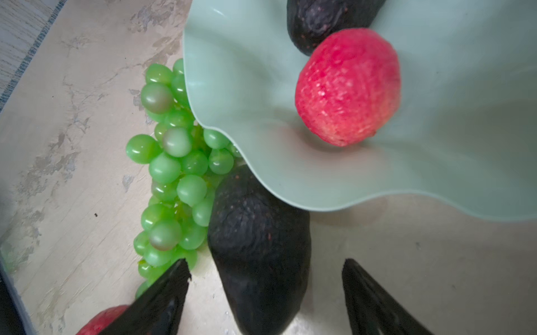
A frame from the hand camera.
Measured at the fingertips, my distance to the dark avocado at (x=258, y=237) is 1.8 cm.
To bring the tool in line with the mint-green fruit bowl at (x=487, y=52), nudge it right.
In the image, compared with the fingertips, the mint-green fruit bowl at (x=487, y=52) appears higher.
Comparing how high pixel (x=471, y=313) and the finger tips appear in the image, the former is lower.
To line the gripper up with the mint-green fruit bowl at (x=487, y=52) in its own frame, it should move 13.3 cm to the right and 9.3 cm up.
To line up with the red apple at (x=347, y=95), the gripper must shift right.
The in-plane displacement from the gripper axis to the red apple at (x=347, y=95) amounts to 4.2 cm to the right and 7.4 cm up.
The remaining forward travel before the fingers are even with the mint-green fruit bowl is 6.5 cm.
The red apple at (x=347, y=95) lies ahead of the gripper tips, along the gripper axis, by 3.6 cm.
